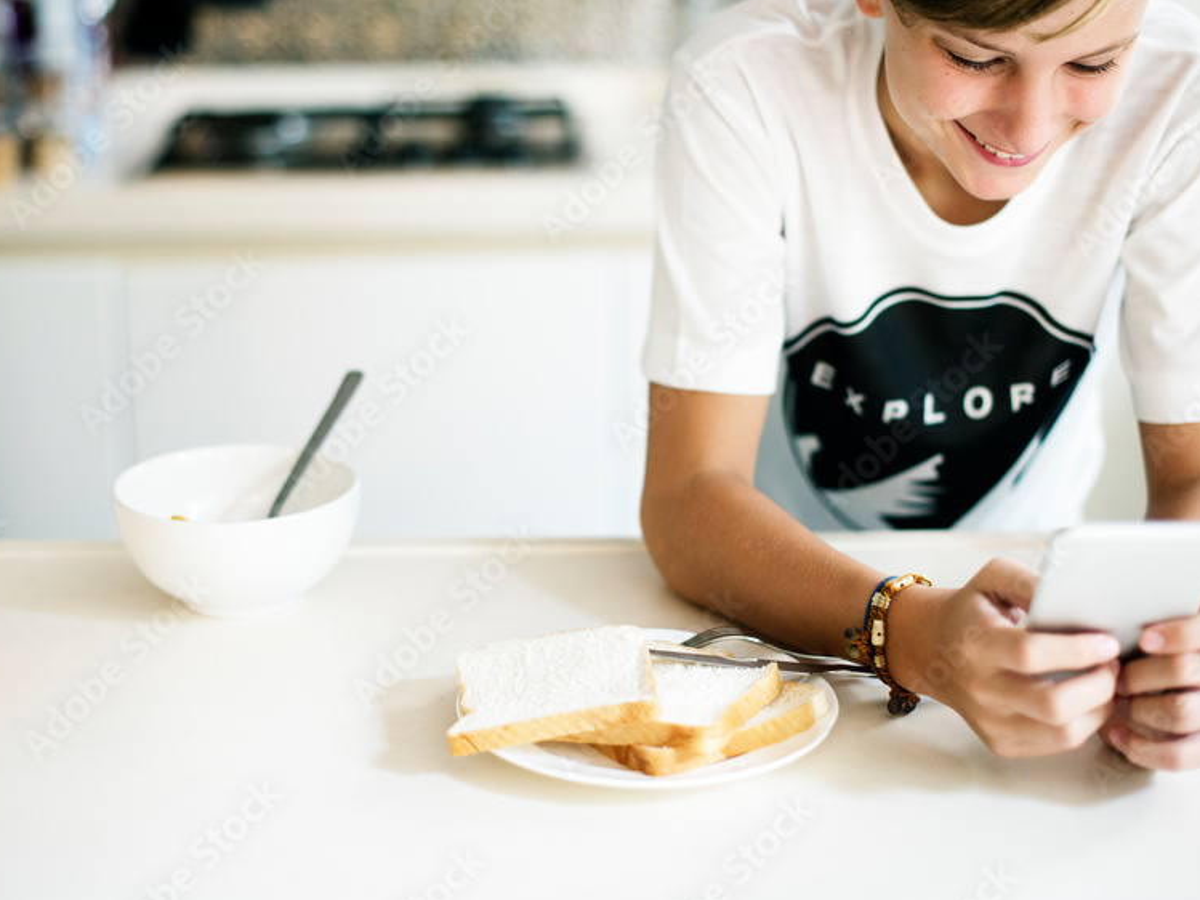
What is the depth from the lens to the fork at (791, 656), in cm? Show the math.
Edge pixels: (682, 645), (870, 667)
Actual size parallel to the image plane ≈ 12.8 cm
Size in the image = sqrt((870 - 682)^2 + (667 - 645)^2) = 189 px
Focal length ≈ 1330 px
Depth = focal length * actual size / size in the image = 1330 * 12.8 / 189 = 90.1 cm
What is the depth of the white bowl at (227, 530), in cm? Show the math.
Edge pixels: (114, 515), (358, 515)
Actual size parallel to the image plane ≈ 17.1 cm
Size in the image = 358 - 114 = 244 px
Depth = focal length * actual size / size in the image = 1330 * 17.1 / 244 = 93.2 cm
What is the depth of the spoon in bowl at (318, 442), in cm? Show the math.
Edge pixels: (358, 370), (272, 517)
Actual size parallel to the image plane ≈ 13.5 cm
Size in the image = sqrt((358 - 272)^2 + (517 - 370)^2) = 170 px
Depth = focal length * actual size / size in the image = 1330 * 13.5 / 170 = 105.6 cm
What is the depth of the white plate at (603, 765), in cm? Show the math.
Edge pixels: (494, 751), (812, 749)
Actual size parallel to the image plane ≈ 18.2 cm
Size in the image = sqrt((812 - 494)^2 + (751 - 749)^2) = 318 px
Depth = focal length * actual size / size in the image = 1330 * 18.2 / 318 = 76.1 cm
